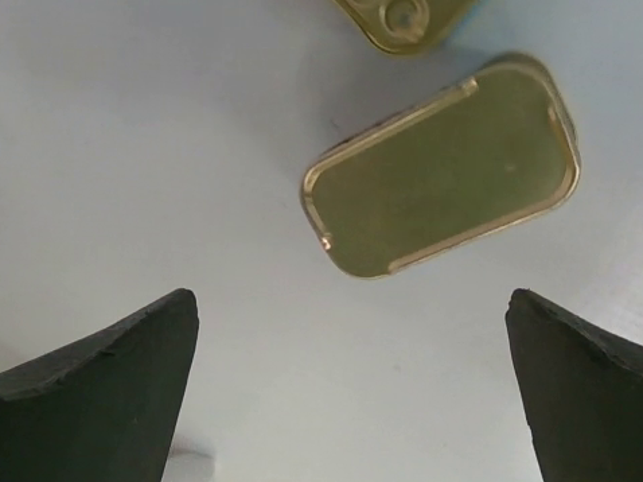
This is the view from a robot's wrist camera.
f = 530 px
Which is nearer to the camera, would you say: the point at (558, 357) or the point at (332, 377)?
the point at (558, 357)
Which is nearer to the camera, would you say: the point at (287, 74) or the point at (133, 462)?
the point at (133, 462)
Which is nearer to the camera, would you say: the point at (562, 41) or the point at (497, 113)?
the point at (497, 113)
I want to know how far the point at (261, 283) is from the camera. (Unit: centimeters) Roughly is fine.
28 cm
